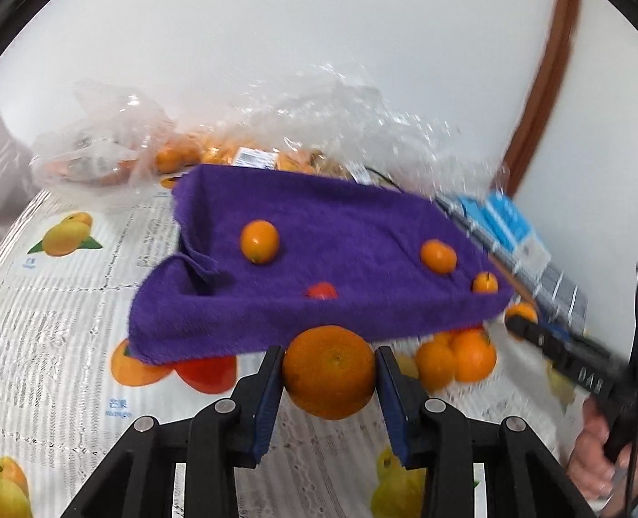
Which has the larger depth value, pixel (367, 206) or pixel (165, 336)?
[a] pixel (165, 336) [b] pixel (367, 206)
b
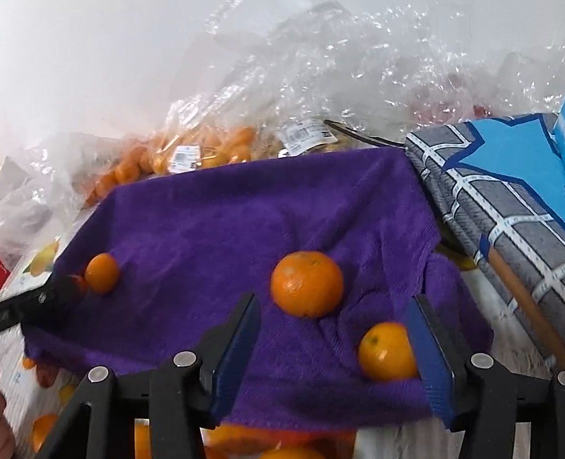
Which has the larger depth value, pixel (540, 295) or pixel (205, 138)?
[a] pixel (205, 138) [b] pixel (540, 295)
a
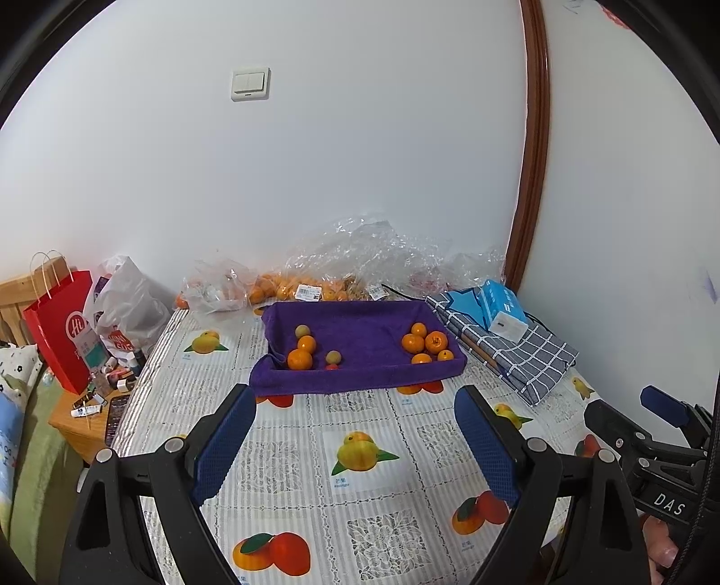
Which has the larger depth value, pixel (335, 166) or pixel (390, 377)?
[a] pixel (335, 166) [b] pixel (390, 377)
a
